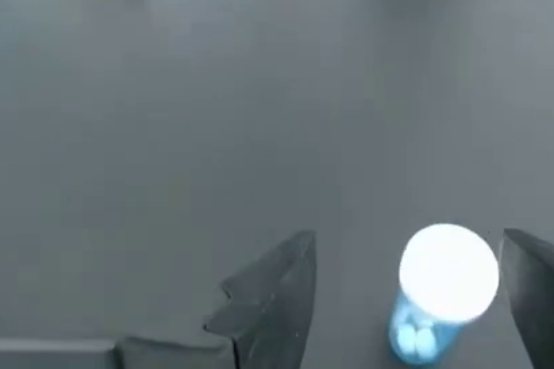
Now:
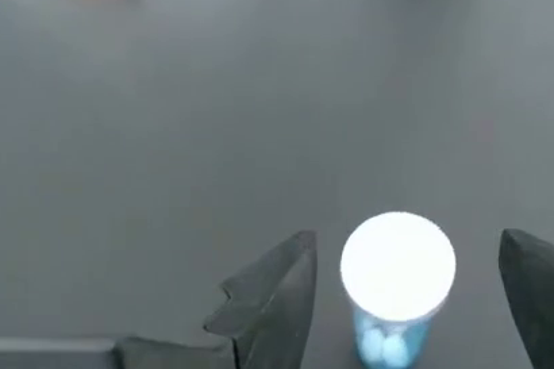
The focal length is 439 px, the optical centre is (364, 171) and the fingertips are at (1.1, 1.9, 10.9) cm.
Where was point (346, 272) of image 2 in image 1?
[406, 276]
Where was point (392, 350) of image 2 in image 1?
[423, 343]
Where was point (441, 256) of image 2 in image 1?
[484, 264]
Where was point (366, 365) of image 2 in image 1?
[401, 356]
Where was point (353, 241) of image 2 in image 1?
[410, 249]
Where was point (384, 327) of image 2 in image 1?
[415, 322]
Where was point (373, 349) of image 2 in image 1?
[407, 341]
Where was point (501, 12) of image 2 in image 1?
[494, 19]
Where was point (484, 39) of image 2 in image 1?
[480, 46]
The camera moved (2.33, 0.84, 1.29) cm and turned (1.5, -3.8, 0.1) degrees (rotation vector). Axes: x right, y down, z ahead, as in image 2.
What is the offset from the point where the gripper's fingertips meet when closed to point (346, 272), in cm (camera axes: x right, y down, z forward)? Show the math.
In image 1: (406, 276)
Lens distortion: small
With the camera's turn undone = (406, 276) rotated by (-1.5, 3.8, -0.1) degrees = (436, 289)
Disparity in x = 436 − 346 = 90 px
Pixels from centre = 436 − 364 = 72 px
Depth = (focal length × move right − pixels from centre × move ahead) ÷ disparity = (439 × 2.33 − 72 × 1.29) ÷ 90 = (1022.87 − 92.88) ÷ 90 = 929.99 ÷ 90 = 10.3 cm
Right of the camera = (x − centre x) × depth ÷ focal length = (346 − 364) × 10.3 ÷ 439 = -0.4 cm
Down from the camera = (y − centre y) × depth ÷ focal length = (272 − 171) × 10.3 ÷ 439 = 2.4 cm
Offset = (right, down, depth) − fingertips = (-0.4, 2.4, 10.3) − (1.1, 1.9, 10.9) = (-1.5, 0.5, -0.6) cm
Between the fingers? yes
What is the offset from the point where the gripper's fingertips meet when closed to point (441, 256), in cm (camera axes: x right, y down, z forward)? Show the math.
In image 1: (484, 264)
Lens distortion: small
With the camera's turn undone = (484, 264) rotated by (-1.5, 3.8, -0.1) degrees = (517, 278)
Disparity in x = 517 − 441 = 76 px
Pixels from centre = 517 − 364 = 153 px
Depth = (focal length × move right − pixels from centre × move ahead) ÷ disparity = (439 × 2.33 − 153 × 1.29) ÷ 76 = (1022.87 − 197.37) ÷ 76 = 825.5 ÷ 76 = 10.9 cm
Right of the camera = (x − centre x) × depth ÷ focal length = (441 − 364) × 10.9 ÷ 439 = 1.9 cm
Down from the camera = (y − centre y) × depth ÷ focal length = (256 − 171) × 10.9 ÷ 439 = 2.1 cm
Offset = (right, down, depth) − fingertips = (1.9, 2.1, 10.9) − (1.1, 1.9, 10.9) = (0.8, 0.2, 0.0) cm
Between the fingers? yes
